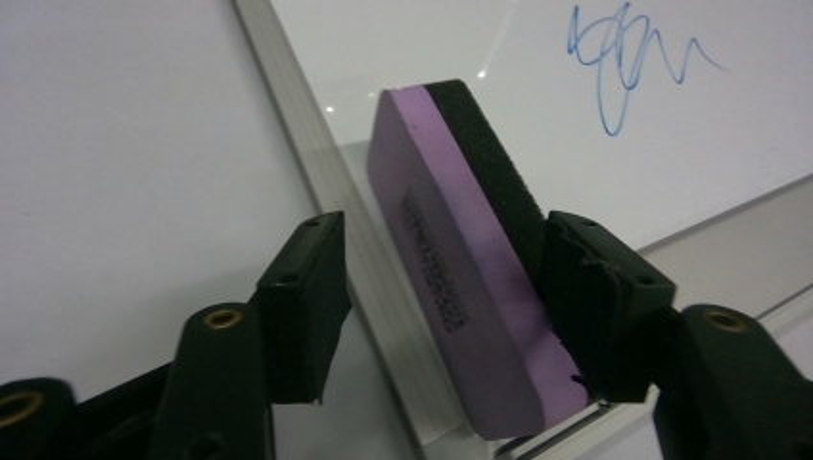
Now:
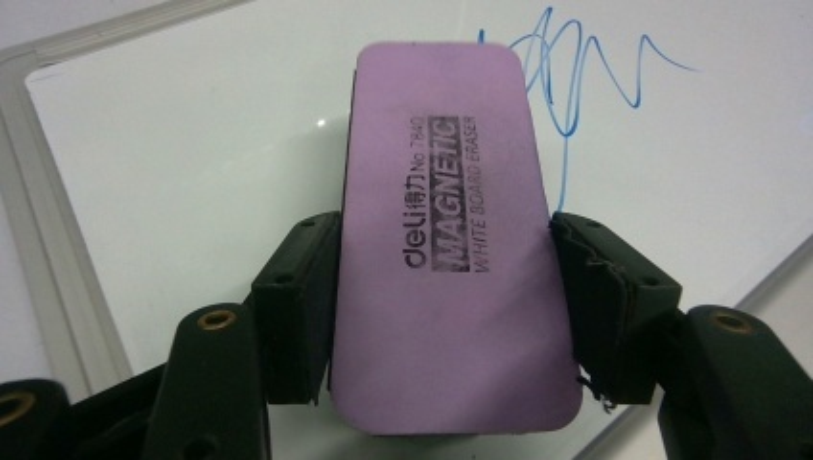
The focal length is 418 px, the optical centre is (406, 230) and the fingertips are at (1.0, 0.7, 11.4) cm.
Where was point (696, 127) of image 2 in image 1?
[720, 106]
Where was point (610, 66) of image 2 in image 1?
[665, 52]
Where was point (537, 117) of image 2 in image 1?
[609, 73]
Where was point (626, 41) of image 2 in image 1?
[679, 37]
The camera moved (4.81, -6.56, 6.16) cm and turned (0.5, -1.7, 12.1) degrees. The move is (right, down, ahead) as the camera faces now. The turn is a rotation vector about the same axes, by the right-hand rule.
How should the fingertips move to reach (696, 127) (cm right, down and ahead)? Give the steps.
In image 1: (720, 106)
Lens distortion: small
Without the rotation = (720, 106) rotated by (-0.5, 1.7, -12.1) degrees = (705, 42)
Parallax in y = 42 − 127 = -85 px
Pixels from centre = 42 − 230 = -188 px
Depth = (focal length × move down − pixels from centre × move ahead) ÷ parallax = (418 × (-6.56) − (-188) × 6.16) ÷ (-85) = (-2742.08 − (-1158.08)) ÷ (-85) = -1584 ÷ (-85) = 18.6 cm
Right of the camera ≈ 13.1 cm
Down from the camera ≈ -4.6 cm
Offset = (right, down, depth) − fingertips = (13.1, -4.6, 18.6) − (1.0, 0.7, 11.4) = (12.1, -5.3, 7.2) cm
If I closed now, would that point be between the fingertips? no
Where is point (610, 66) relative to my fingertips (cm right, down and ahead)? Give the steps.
In image 1: (665, 52)
Lens distortion: small
Without the rotation = (665, 52) rotated by (-0.5, 1.7, -12.1) degrees = (638, 1)
Parallax in y = 1 − 66 = -65 px
Pixels from centre = 1 − 230 = -229 px
Depth = (focal length × move down − pixels from centre × move ahead) ÷ parallax = (418 × (-6.56) − (-229) × 6.16) ÷ (-65) = (-2742.08 − (-1410.64)) ÷ (-65) = -1331.44 ÷ (-65) = 20.5 cm
Right of the camera ≈ 10.1 cm
Down from the camera ≈ -8.2 cm
Offset = (right, down, depth) − fingertips = (10.1, -8.2, 20.5) − (1.0, 0.7, 11.4) = (9.1, -8.9, 9.1) cm
If I closed now, would that point be between the fingertips? no
